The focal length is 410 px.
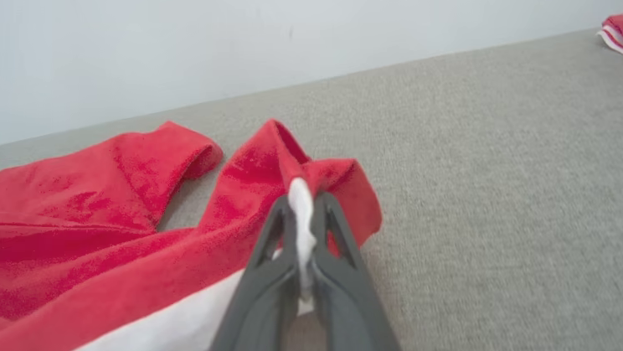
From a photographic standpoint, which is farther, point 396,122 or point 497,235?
point 396,122

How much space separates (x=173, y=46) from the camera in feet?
1.90

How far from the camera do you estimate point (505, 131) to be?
0.798 feet

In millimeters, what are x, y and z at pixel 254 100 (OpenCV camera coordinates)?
(-53, -70, 386)

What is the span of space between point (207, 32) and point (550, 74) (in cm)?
43.1

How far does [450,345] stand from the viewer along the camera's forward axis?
14.8 cm

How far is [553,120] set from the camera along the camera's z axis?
0.793 ft

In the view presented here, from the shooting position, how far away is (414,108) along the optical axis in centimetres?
29.3

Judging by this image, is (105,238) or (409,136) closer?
(105,238)

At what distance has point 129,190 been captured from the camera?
0.773ft

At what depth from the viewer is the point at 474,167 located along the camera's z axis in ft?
0.73

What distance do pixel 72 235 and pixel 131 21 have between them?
0.45m

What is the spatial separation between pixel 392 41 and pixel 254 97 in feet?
0.80

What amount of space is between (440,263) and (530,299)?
0.123 ft

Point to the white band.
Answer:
[301,207]

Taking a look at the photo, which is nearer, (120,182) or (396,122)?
(120,182)

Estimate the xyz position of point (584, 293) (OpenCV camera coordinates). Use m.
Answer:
(0.105, 0.045, 0.151)

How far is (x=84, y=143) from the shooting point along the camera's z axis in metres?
0.39
